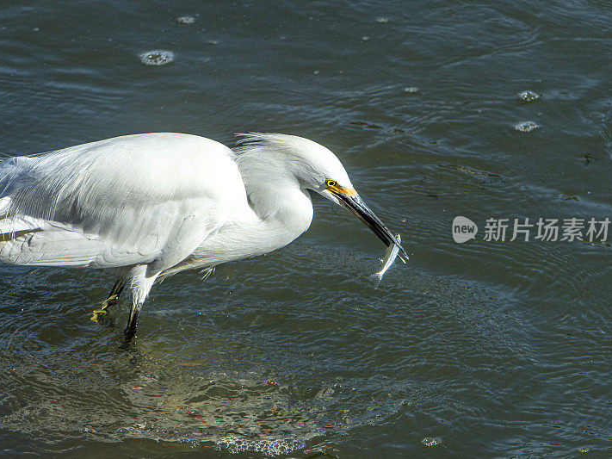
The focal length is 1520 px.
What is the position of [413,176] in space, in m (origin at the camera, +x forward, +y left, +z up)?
(11.60, -0.82, 0.40)

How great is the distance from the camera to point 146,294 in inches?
341

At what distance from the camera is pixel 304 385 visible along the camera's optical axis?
322 inches

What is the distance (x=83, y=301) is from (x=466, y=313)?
2.42 m

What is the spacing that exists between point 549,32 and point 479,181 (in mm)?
3652

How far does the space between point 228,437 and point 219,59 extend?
735cm

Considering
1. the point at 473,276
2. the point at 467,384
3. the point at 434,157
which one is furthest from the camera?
the point at 434,157

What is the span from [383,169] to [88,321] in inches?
130

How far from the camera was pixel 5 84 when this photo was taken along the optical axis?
13.7 metres

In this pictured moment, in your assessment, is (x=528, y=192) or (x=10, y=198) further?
(x=528, y=192)

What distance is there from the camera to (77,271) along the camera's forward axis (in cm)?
1013

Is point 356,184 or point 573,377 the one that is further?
point 356,184

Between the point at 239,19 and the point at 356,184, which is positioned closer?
the point at 356,184

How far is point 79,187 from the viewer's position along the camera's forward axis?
27.4 feet

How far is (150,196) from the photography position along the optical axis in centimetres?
812

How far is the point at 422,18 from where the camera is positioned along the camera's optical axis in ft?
49.7

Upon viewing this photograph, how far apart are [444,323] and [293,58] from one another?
5.79 metres

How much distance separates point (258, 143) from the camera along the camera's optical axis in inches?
330

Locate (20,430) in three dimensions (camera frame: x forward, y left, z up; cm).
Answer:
(754, 142, -100)

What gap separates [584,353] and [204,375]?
213cm

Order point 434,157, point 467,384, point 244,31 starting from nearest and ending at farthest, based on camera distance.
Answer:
point 467,384 < point 434,157 < point 244,31

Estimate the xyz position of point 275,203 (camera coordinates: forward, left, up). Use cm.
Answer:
(813, 16, 14)

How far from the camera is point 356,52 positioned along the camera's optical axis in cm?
1442
